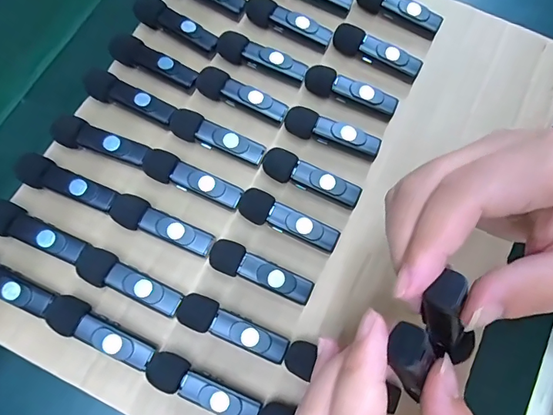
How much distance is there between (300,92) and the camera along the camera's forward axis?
0.294m

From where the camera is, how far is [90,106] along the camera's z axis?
0.942ft

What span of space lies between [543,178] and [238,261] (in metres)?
0.165

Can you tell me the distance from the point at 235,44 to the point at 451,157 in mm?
184

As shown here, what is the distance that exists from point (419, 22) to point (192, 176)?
0.195 m

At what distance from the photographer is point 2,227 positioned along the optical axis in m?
0.253

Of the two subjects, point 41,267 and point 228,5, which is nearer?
point 41,267

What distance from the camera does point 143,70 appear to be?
291 mm

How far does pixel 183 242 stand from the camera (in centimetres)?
25.2

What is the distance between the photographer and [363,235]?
266 millimetres

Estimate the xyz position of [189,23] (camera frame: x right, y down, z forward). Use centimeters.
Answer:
(-6.0, -12.7, 29.1)

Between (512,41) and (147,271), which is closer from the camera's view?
(147,271)

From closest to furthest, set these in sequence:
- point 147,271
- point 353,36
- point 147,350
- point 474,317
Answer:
1. point 474,317
2. point 147,350
3. point 147,271
4. point 353,36

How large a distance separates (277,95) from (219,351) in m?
0.175

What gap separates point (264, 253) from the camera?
267 millimetres

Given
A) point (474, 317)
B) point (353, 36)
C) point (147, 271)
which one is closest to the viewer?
point (474, 317)

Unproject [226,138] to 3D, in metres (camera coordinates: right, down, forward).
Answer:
(-0.032, -0.044, 0.270)

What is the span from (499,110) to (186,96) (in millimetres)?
224

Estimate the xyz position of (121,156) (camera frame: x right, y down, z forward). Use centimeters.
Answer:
(-9.7, -3.2, 26.9)

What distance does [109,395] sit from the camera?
9.56 inches

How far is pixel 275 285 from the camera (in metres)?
0.245

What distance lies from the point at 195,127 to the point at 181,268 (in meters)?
0.090

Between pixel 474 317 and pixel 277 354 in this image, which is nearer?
pixel 474 317
